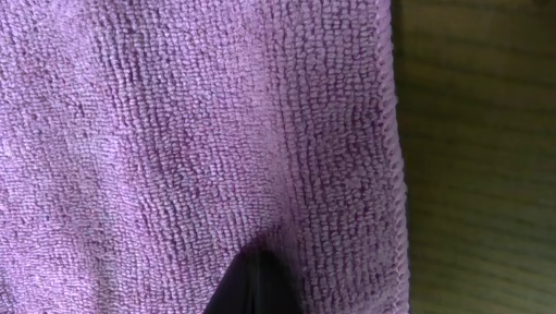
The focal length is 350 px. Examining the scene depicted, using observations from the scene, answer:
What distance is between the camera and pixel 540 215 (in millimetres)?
86

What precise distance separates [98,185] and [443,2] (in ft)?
0.310

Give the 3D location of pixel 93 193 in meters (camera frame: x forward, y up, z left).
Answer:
(0.093, -0.010, 0.051)

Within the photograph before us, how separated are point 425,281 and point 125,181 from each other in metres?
0.081

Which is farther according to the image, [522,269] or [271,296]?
[522,269]

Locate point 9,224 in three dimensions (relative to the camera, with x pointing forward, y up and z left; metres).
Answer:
(0.098, -0.020, 0.080)

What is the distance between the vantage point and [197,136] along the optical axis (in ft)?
0.284

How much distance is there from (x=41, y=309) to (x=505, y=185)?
0.434 feet

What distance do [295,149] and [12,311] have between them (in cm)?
10.3

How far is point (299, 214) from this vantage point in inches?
3.47

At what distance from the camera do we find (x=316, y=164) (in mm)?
85

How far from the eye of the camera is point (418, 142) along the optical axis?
8.5 centimetres

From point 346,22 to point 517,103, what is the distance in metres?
0.041

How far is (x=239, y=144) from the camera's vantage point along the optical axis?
0.086m

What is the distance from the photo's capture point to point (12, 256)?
0.100 metres

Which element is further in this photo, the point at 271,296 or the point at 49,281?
the point at 49,281

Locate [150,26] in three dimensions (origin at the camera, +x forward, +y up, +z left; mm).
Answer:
(81, 31, 30)

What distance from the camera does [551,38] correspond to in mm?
77

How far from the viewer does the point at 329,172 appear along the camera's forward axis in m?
0.085
